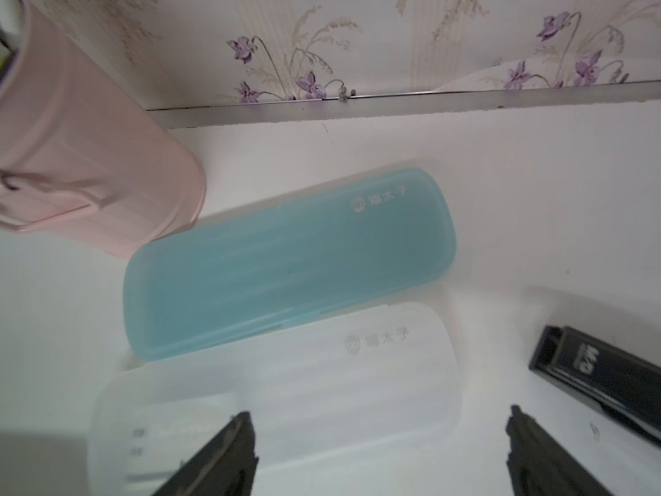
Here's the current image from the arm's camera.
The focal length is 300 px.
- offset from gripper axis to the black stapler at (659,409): right: 137 mm and down: 36 mm
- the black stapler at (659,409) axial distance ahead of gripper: 36 mm
